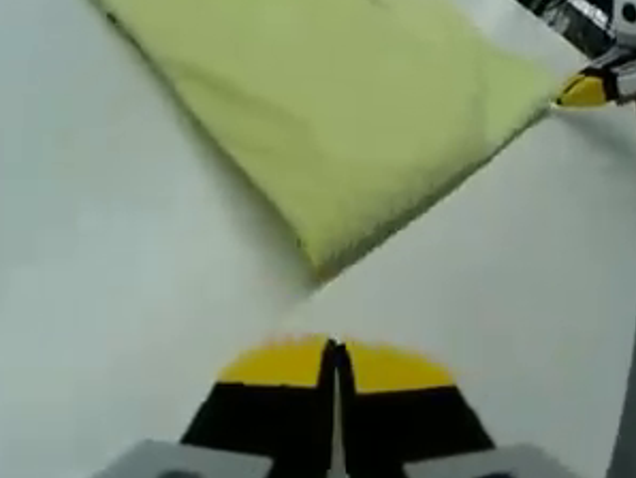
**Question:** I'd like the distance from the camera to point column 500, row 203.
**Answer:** Depth: 23.2 centimeters.

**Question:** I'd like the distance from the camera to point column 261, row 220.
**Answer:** Depth: 15.9 centimeters.

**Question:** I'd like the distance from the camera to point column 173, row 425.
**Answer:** Depth: 10.5 centimeters.

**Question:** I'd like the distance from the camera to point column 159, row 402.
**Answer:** Depth: 10.7 centimeters.

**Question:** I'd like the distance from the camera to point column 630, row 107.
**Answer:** Depth: 61.5 centimeters.

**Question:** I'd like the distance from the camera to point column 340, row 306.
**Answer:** Depth: 15.0 centimeters.

